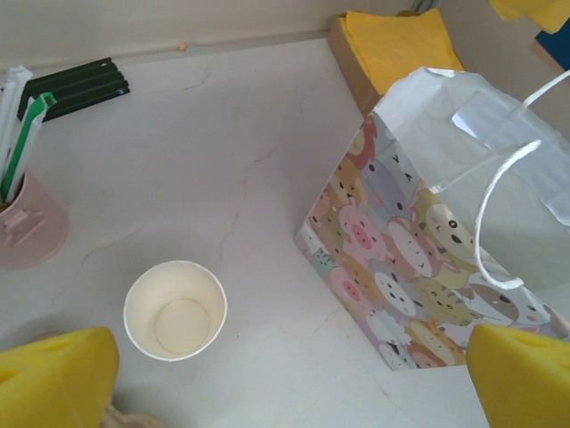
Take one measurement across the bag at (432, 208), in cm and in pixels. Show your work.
True size ≈ 28.1 cm
Edges: (432, 69), (432, 366)
Size in pixels = 366 - 69 = 297 px
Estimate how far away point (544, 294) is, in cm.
32.6
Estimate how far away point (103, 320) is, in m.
0.391
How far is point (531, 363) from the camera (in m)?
0.070
